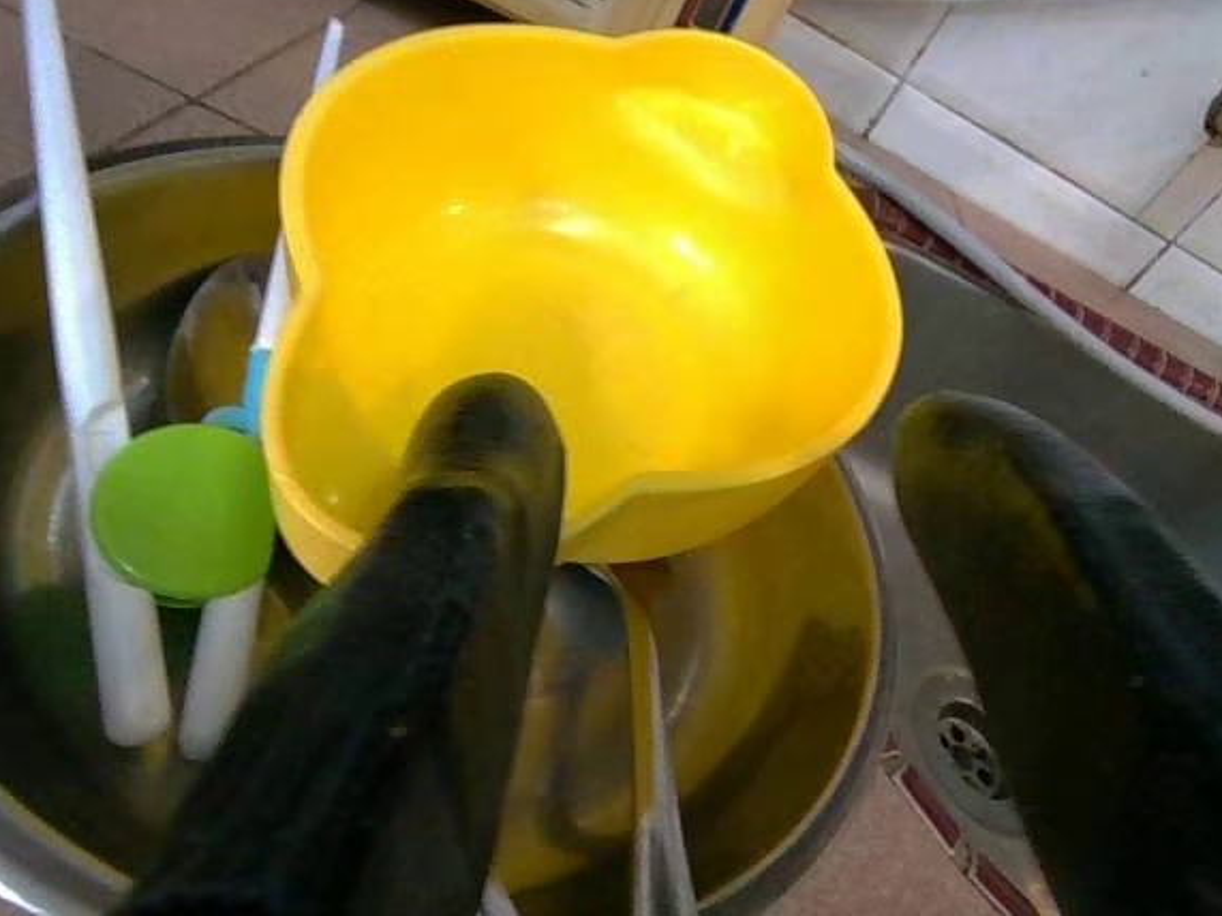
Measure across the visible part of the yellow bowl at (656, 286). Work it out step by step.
Actual size: about 11.0 cm
Endpoints: (294, 309), (890, 272)
Size in the image = sqrt((890 - 294)^2 + (309 - 272)^2) = 597 px
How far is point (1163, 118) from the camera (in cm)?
45.2
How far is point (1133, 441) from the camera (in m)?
0.47
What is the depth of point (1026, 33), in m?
0.43
